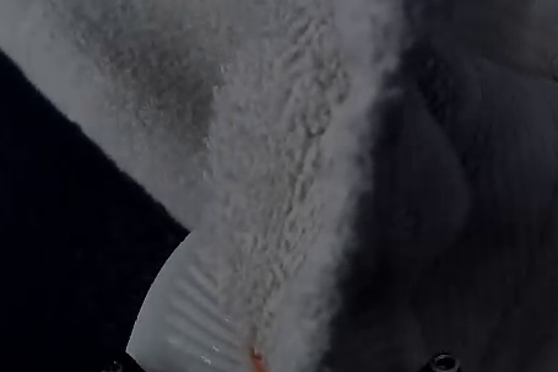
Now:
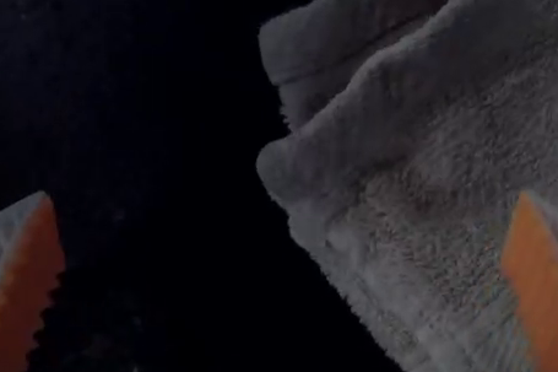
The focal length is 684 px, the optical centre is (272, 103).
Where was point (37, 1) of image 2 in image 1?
out of view
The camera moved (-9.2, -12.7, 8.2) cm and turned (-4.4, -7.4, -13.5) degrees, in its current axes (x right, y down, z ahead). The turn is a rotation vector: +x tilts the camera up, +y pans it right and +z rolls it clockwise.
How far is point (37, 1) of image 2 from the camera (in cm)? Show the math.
In image 1: out of view, so can't triangulate
Estimated depth ~ 28.3 cm
